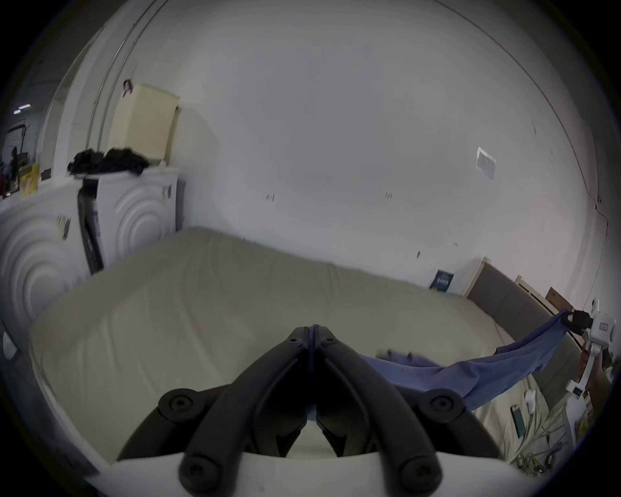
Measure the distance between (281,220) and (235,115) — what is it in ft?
2.353

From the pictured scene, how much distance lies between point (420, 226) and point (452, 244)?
0.310 metres

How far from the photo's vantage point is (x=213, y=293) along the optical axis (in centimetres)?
53.5

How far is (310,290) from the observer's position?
0.724 meters

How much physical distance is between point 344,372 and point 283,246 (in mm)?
1058

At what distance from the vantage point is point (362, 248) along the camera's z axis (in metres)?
1.076

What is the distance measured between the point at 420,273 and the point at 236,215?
1.262m

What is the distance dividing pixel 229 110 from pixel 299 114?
445mm

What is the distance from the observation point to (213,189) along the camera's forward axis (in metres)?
1.017

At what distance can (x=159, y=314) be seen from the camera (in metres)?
0.376

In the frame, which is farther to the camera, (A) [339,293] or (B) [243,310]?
(A) [339,293]

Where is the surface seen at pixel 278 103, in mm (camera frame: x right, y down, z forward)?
(-183, -825, 816)

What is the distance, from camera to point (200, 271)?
611 millimetres

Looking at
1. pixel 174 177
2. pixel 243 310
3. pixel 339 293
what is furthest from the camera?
pixel 174 177

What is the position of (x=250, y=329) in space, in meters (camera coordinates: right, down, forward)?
(-0.164, 0.220, 0.457)

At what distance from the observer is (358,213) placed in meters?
1.007

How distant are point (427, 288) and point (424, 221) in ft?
1.641

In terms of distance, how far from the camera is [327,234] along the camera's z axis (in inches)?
41.84

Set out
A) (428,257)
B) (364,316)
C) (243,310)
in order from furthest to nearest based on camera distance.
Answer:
1. (428,257)
2. (364,316)
3. (243,310)

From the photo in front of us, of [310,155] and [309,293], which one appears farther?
[310,155]

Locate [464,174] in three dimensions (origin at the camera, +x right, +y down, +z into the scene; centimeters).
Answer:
(99.6, -48.6, 85.0)

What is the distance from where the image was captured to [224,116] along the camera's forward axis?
85.1 cm

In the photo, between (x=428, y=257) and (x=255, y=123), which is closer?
(x=255, y=123)
